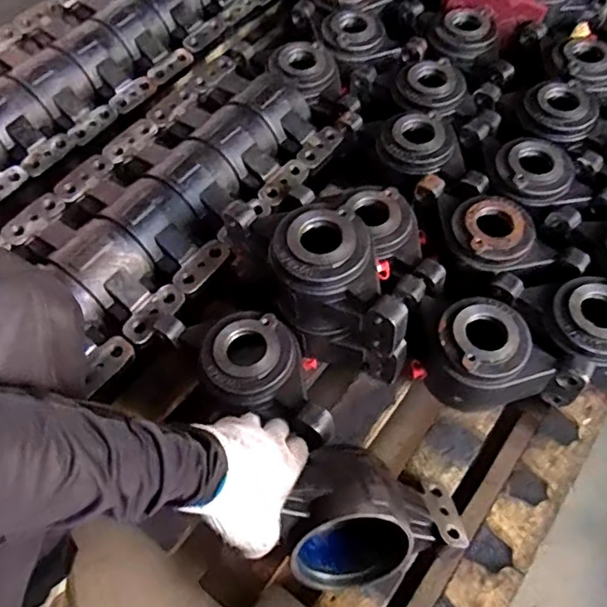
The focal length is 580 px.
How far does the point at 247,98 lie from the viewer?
805 millimetres

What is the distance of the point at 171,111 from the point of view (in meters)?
0.811

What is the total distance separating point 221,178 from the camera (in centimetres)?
76.0

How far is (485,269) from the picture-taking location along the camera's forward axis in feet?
2.231

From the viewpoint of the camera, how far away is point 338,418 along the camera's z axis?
26.60 inches

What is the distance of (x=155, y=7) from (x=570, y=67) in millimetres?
641

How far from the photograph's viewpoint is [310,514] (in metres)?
0.507

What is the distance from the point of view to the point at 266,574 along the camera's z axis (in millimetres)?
583

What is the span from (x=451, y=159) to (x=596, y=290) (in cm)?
26.0

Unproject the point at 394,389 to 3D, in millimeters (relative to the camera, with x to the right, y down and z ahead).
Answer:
(106, 100, 679)

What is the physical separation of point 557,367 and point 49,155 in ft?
2.383

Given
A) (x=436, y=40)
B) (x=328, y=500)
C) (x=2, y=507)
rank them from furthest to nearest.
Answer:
(x=436, y=40), (x=328, y=500), (x=2, y=507)

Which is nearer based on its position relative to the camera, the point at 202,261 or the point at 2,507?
the point at 2,507

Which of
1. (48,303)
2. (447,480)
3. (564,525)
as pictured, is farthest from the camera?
(564,525)

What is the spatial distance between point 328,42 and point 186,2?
26.4cm

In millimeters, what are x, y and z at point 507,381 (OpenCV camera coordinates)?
(212, 82, 606)

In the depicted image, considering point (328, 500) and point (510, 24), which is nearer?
point (328, 500)

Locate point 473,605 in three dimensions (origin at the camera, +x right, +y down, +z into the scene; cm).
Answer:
(16.5, 29.4, 56.6)

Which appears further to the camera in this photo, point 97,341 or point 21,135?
point 21,135

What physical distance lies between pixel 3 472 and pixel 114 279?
1.279ft

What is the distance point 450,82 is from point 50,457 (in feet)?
2.366

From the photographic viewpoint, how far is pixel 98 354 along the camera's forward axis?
653mm

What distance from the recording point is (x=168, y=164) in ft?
2.467
